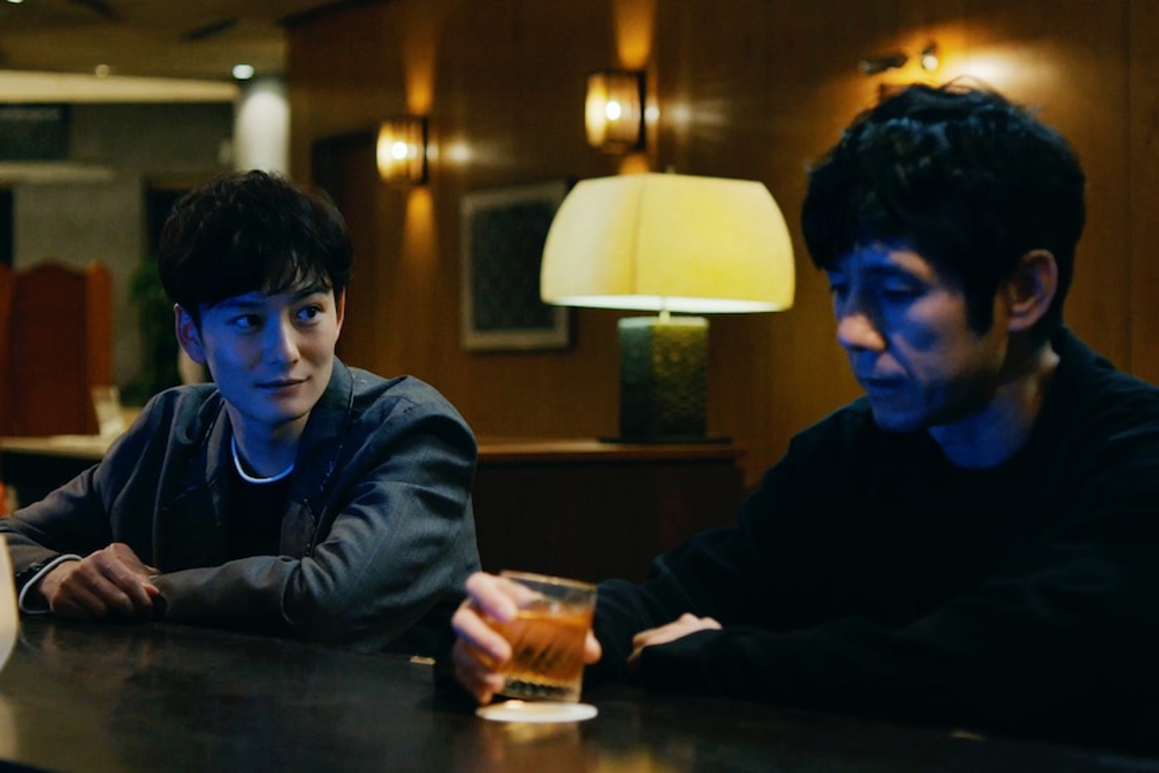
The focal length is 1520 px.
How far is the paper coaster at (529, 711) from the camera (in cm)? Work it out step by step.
Opposite edges: (476, 711), (598, 711)
Actual size ≈ 8.9 cm
Apparent size = 598 − 476 = 122 px
Distance = focal length × actual size / apparent size = 1520 × 8.9 / 122 = 110.9 cm
